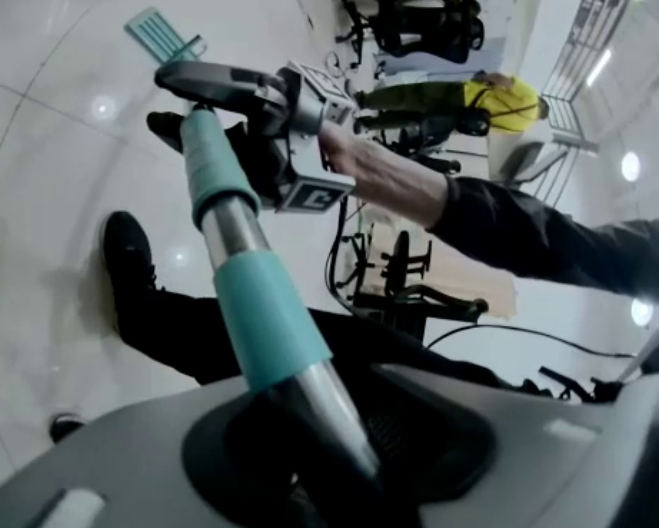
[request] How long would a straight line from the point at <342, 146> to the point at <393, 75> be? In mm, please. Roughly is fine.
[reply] 3285
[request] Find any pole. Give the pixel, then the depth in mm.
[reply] <255, 305>, 88 millimeters
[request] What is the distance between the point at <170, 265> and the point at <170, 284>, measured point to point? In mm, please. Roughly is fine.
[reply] 47
